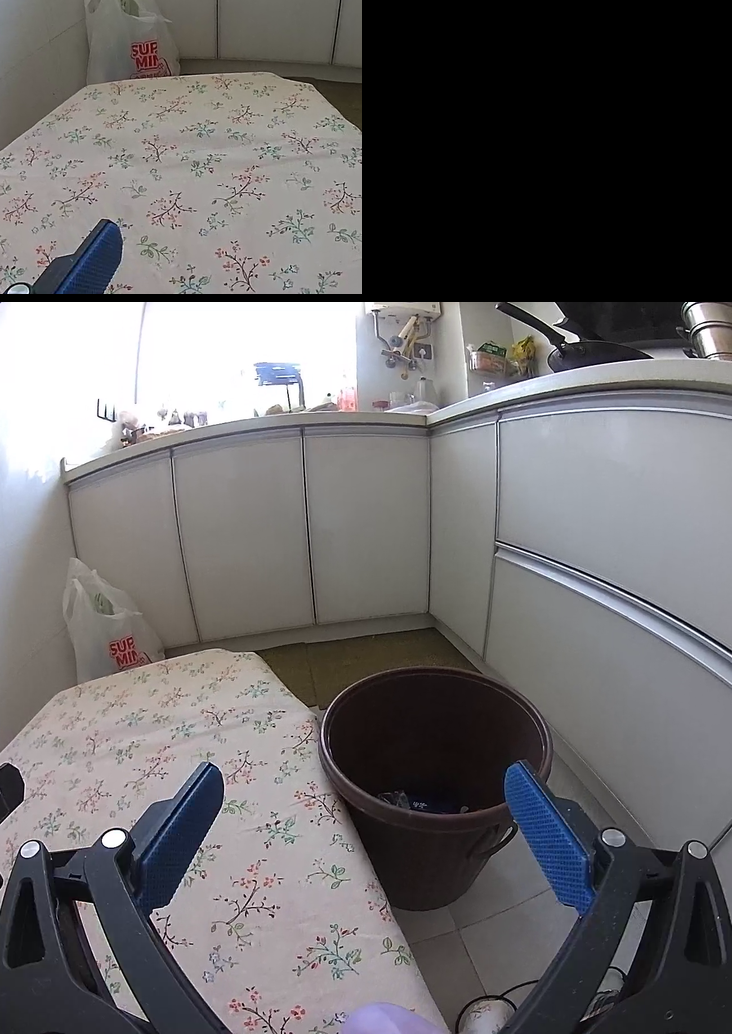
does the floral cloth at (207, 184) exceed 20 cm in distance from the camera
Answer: Yes.
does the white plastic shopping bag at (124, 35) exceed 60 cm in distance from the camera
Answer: Yes.
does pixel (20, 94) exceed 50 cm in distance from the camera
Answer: Yes.
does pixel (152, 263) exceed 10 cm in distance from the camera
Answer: Yes.
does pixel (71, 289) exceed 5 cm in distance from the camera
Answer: Yes.
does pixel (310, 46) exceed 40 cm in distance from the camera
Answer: Yes.
